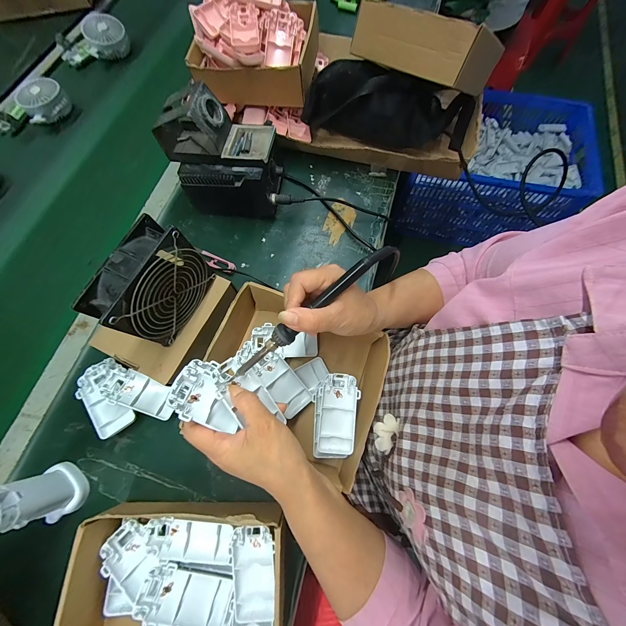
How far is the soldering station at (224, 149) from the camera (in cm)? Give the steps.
Edge pixels: (202, 83), (203, 212)
True size ≈ 20.9 cm
Size in the image = √((203 - 202)² + (212 - 83)²) = 129 px
Focal length ≈ 270 px
Distance from the camera = focal length × true size / size in the image = 270 × 20.9 / 129 = 43.7 cm
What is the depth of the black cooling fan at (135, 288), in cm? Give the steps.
Edge pixels: (177, 229), (105, 326)
True size ≈ 14.5 cm
Size in the image = √((177 - 105)² + (326 - 229)²) = 121 px
Distance from the camera = focal length × true size / size in the image = 270 × 14.5 / 121 = 32.4 cm
